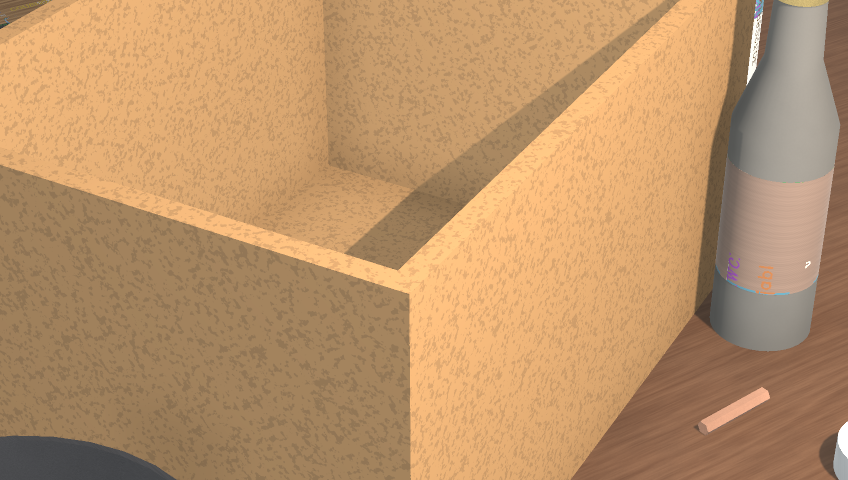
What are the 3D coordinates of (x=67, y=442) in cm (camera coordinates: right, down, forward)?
(-15.7, 8.9, 74.1)

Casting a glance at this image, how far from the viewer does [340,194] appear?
1.14 meters

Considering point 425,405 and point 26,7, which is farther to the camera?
point 26,7

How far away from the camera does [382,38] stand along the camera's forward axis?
1.10 m

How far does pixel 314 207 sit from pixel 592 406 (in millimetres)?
303

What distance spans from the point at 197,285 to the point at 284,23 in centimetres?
39.4

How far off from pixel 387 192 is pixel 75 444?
17.28 inches

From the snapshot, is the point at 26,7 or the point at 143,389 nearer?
the point at 143,389

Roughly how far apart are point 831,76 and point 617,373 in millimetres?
472

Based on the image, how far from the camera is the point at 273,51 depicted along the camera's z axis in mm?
1069

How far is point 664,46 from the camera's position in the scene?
33.20 inches

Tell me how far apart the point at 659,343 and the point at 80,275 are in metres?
0.37

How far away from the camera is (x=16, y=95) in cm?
86.1

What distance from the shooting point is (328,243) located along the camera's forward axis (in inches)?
42.81

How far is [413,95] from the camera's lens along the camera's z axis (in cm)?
110.6

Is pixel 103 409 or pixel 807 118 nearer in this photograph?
pixel 103 409

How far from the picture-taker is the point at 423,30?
1077 mm

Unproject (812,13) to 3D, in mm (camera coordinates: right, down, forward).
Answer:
(206, -120, 894)

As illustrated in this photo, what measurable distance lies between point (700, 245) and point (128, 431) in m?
0.38

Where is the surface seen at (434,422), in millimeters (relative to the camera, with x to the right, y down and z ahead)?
(4, 77, 709)

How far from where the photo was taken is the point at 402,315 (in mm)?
660

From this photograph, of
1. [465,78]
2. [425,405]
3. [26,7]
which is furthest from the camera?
[26,7]

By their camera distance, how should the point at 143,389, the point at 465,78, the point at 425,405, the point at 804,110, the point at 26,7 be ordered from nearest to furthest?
1. the point at 425,405
2. the point at 143,389
3. the point at 804,110
4. the point at 465,78
5. the point at 26,7
